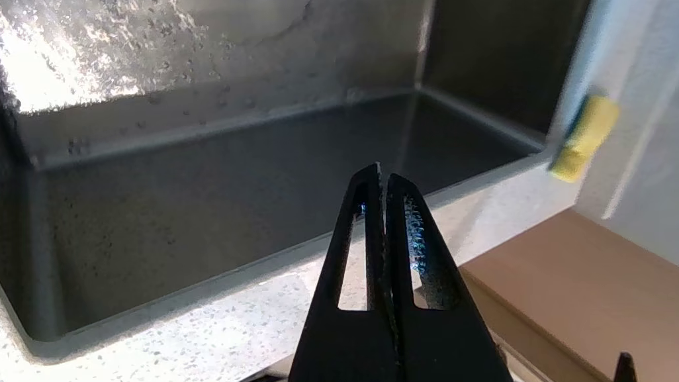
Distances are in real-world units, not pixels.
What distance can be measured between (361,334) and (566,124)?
47.2 centimetres

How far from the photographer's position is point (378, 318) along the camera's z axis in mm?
83

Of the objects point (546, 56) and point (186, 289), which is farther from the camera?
point (546, 56)

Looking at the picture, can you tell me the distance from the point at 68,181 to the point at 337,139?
26.2 centimetres

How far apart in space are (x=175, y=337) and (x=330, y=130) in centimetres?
29.4

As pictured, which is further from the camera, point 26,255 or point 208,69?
point 208,69

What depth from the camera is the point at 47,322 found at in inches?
9.71

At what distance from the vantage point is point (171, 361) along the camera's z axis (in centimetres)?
28.1

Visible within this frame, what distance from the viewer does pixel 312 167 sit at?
1.418ft

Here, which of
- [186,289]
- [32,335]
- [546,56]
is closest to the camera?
[32,335]

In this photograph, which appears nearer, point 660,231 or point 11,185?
point 11,185

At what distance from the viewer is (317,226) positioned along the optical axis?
0.354 meters

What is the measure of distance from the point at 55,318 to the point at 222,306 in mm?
97

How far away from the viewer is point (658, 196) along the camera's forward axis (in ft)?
1.696

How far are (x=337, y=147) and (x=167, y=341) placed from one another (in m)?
0.265

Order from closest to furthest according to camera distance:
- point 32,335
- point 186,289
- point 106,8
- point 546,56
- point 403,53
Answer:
1. point 32,335
2. point 186,289
3. point 106,8
4. point 546,56
5. point 403,53

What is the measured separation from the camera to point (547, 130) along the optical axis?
48.0cm

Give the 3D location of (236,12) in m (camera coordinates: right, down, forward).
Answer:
(-0.102, -0.175, 0.430)

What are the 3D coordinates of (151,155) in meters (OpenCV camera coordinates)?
(-0.179, -0.033, 0.411)

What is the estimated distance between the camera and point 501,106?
20.03 inches

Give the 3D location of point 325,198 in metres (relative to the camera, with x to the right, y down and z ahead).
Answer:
(-0.012, 0.008, 0.388)

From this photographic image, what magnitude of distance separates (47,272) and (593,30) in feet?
1.642

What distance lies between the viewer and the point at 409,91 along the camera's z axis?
607 millimetres
